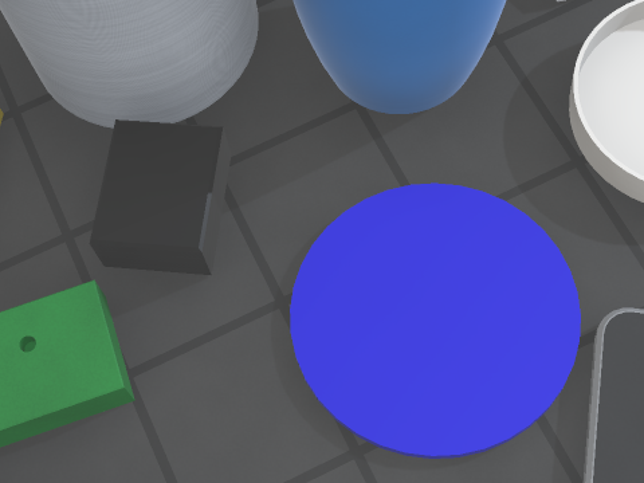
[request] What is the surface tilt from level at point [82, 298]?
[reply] 0 degrees
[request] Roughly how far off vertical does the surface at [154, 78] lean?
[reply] 0 degrees
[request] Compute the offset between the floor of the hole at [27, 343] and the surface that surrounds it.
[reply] 0.005 m
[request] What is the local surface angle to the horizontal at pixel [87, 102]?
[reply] 90 degrees
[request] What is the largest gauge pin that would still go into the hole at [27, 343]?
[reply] 0.006 m
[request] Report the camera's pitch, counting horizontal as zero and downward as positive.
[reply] 66 degrees
